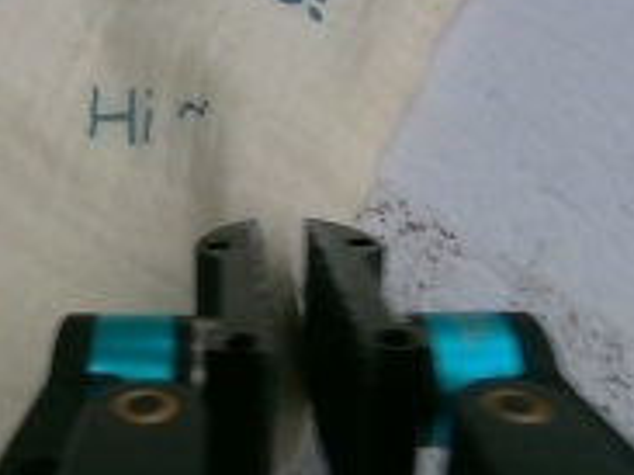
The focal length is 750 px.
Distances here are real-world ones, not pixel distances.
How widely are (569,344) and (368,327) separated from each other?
0.055 m

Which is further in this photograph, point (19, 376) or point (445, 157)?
point (445, 157)

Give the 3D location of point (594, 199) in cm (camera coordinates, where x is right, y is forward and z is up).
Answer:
(4.6, 13.7, 0.6)

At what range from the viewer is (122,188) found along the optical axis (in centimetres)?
12.3

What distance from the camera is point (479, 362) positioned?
0.082m

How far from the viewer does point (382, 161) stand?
0.441 feet

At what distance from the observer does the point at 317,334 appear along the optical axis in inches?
3.62

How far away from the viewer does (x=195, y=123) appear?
0.132 metres

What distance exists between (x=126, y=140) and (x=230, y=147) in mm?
18

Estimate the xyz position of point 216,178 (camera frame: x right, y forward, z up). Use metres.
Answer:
(-0.017, 0.125, 0.010)

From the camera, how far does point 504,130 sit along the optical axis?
142 mm

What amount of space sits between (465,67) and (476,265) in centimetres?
4.2

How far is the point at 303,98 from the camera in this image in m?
0.138

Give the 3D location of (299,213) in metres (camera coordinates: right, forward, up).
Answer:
(-0.003, 0.110, 0.003)

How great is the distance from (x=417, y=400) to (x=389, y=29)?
0.302 ft

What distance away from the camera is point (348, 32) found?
0.148 meters

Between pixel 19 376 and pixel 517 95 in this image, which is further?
pixel 517 95

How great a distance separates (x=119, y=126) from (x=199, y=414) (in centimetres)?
7.5

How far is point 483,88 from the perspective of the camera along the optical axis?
146 mm
